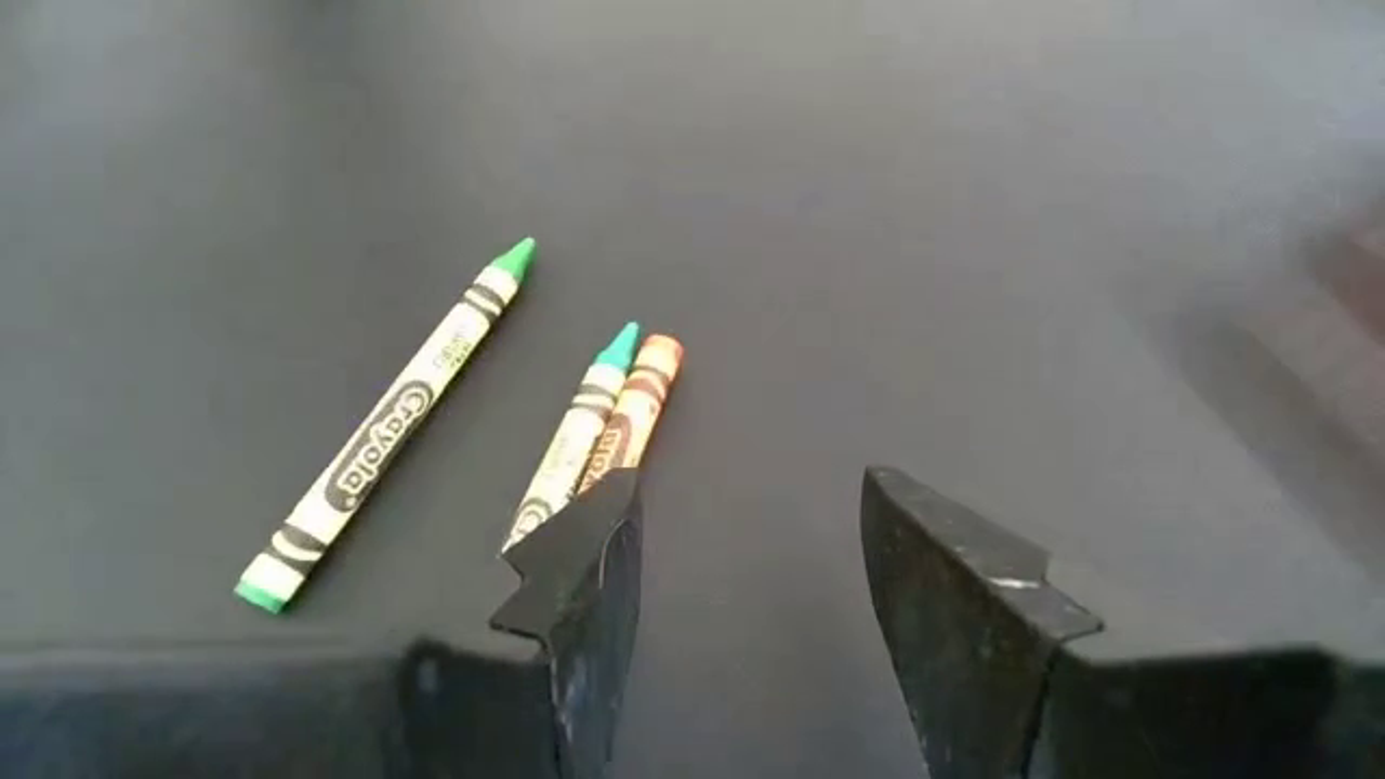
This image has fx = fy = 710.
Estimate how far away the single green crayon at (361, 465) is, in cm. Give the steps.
Actual size: about 9.0 cm
Endpoints: (253, 604), (535, 245)
Size in pixels = sqrt((535 - 253)^2 + (604 - 245)^2) = 457 px
Distance = focal length * actual size / size in pixels = 710 * 9.0 / 457 = 14.0 cm
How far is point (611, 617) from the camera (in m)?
0.079
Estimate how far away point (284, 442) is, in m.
0.139
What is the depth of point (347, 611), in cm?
12.3
